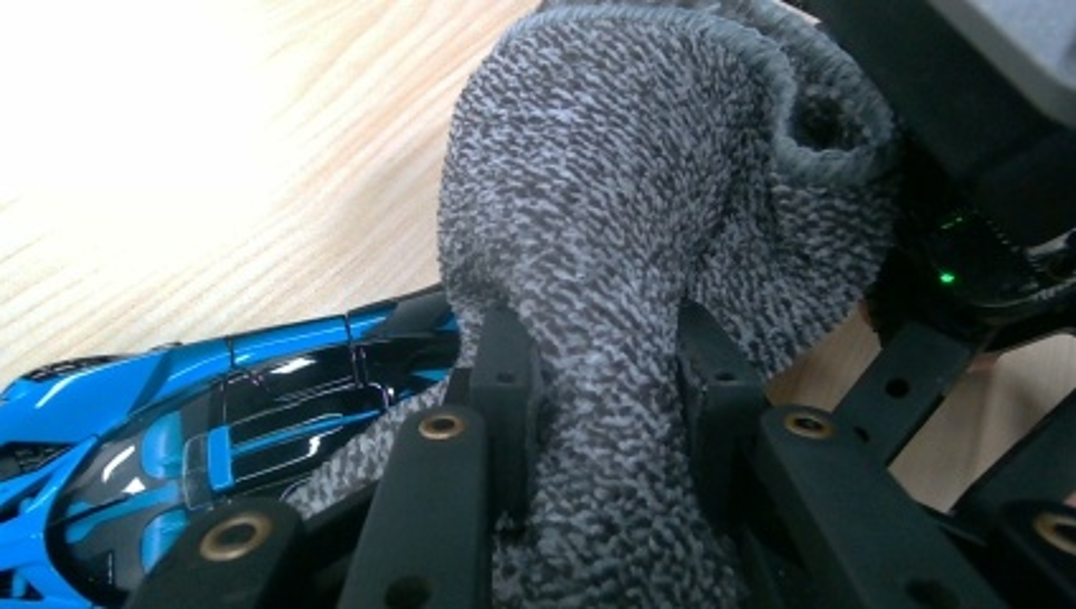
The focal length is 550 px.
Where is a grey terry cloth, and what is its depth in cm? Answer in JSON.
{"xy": [671, 166], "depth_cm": 9.3}
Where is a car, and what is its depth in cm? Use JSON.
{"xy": [168, 430], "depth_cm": 10.8}
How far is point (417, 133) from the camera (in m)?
0.198
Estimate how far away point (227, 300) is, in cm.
15.3
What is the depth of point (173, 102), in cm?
18.8
